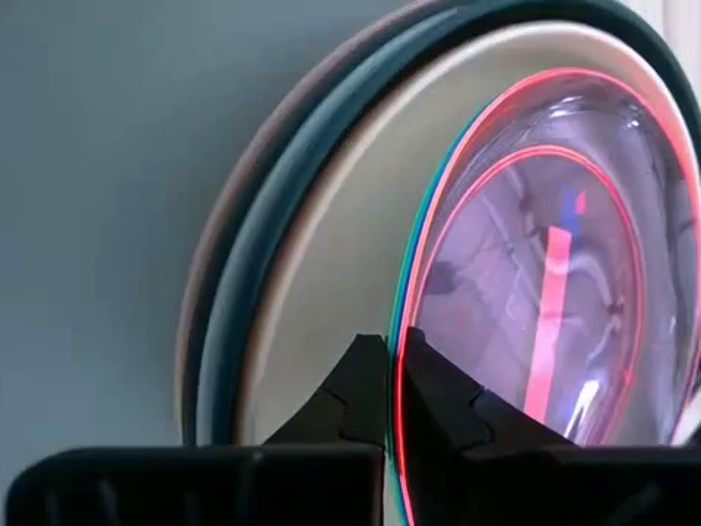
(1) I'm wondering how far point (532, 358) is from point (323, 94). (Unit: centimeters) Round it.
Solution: about 11 centimeters
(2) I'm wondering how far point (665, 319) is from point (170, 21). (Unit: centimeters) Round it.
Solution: about 20 centimeters
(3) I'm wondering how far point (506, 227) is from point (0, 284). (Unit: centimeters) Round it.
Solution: about 14 centimeters
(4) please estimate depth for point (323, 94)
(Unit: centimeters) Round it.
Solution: about 13 centimeters
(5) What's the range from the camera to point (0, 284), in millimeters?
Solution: about 105 millimeters
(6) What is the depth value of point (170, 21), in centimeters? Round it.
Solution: about 11 centimeters
